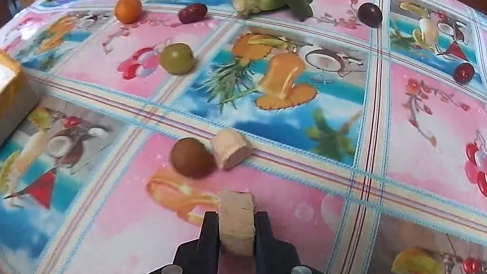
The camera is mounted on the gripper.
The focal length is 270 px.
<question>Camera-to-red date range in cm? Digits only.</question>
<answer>24.2</answer>
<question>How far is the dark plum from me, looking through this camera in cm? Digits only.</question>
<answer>23.2</answer>
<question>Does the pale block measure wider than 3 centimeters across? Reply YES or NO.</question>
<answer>NO</answer>
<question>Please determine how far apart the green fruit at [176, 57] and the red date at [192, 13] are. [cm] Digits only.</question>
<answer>8.4</answer>
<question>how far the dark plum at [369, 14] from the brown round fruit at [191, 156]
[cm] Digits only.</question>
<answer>23.7</answer>
